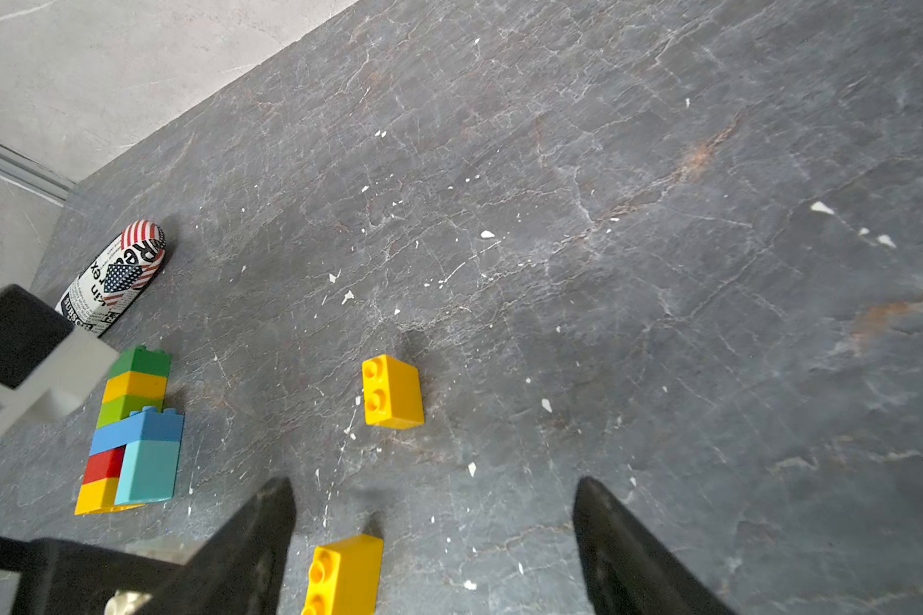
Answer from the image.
1. If this photo were rotated 90 degrees clockwise, would the yellow brick located at <392, 380> be above or below the green brick located at <144, 361>?
Below.
2. Moving at the same steady speed straight from the camera, which could the gripper reach last, the green brick located at <144, 361> or the yellow brick located at <392, 380>?
The green brick.
3. If you removed whichever of the yellow brick located at <392, 380> or the green brick located at <144, 361> is further right in the image, which would remain?
The green brick.
